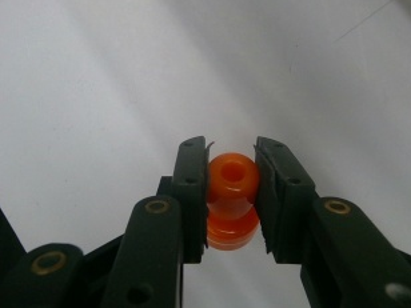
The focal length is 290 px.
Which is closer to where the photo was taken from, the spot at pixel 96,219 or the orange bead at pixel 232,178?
The orange bead at pixel 232,178
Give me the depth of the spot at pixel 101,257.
0.066 meters
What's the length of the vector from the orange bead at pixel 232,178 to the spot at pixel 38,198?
0.129 meters
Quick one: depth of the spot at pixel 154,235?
0.061 meters
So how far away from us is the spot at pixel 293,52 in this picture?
0.162 meters
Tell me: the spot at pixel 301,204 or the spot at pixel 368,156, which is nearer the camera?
The spot at pixel 301,204
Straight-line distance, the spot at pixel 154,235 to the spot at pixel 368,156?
0.136 meters
